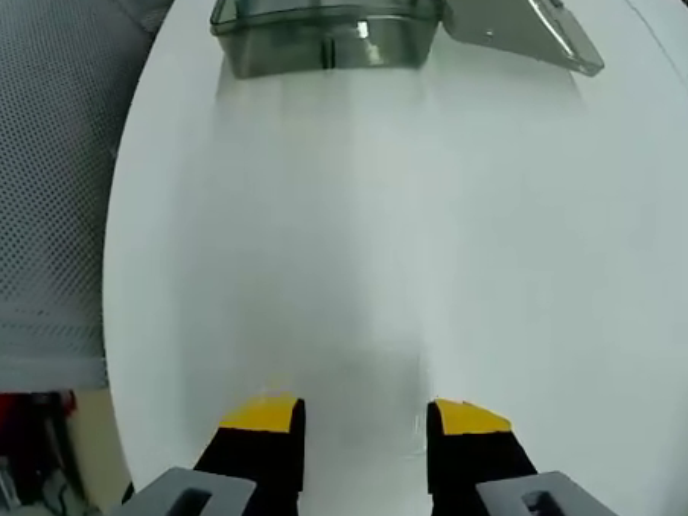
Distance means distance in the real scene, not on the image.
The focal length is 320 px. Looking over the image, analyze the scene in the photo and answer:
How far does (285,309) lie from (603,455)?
201 millimetres

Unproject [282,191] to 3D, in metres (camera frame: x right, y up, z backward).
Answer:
(-0.029, 0.031, -0.148)

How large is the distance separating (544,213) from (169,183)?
198 mm

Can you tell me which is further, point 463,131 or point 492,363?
point 463,131

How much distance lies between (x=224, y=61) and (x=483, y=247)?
0.613ft

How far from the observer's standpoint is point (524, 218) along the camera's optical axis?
143mm

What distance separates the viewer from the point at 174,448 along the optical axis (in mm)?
125

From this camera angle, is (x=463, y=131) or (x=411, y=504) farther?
(x=463, y=131)

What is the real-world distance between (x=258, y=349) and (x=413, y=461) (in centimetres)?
8.7

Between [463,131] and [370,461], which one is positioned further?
[463,131]

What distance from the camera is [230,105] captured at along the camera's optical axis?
0.16m

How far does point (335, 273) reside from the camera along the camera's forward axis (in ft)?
0.46

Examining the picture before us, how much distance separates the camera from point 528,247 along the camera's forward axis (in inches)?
5.51

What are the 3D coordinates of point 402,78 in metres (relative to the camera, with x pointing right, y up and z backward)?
(0.032, 0.102, -0.160)

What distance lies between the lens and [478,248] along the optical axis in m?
0.14

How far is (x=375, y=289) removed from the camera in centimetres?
13.8

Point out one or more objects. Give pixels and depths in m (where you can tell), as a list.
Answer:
- mesh chair (2, 145)
- box (328, 0): 0.175 m

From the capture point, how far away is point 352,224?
0.14 meters
